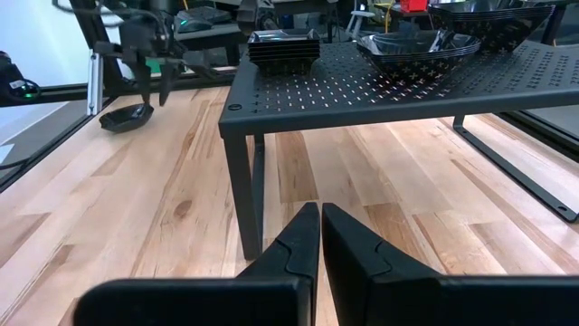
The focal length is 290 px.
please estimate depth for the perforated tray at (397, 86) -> The depth is 0.226 m.
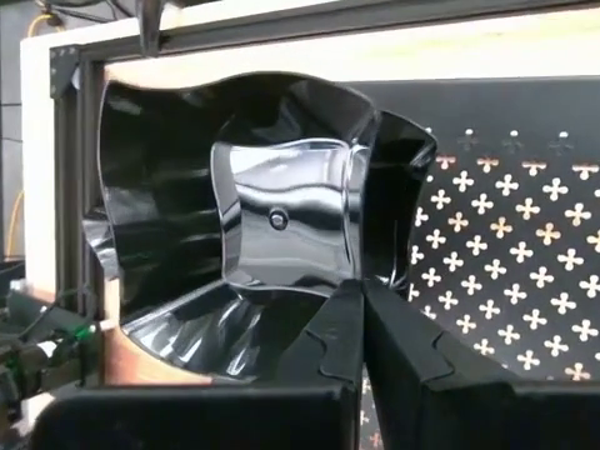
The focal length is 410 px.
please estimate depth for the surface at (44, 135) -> The depth is 0.582 m.
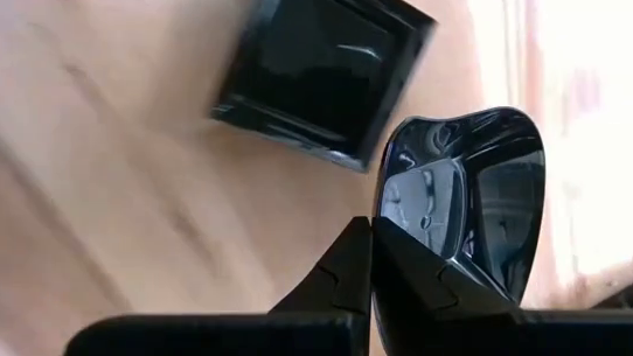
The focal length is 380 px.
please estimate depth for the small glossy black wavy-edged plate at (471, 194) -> The depth is 0.124 m.
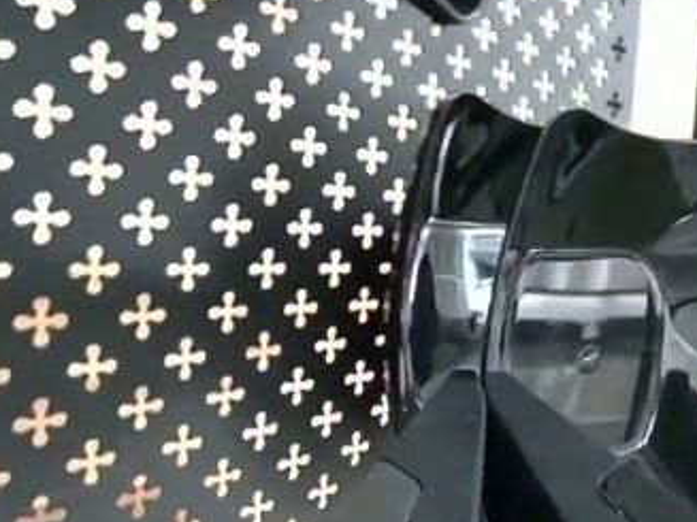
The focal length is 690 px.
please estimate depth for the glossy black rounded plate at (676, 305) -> The depth is 0.145 m.
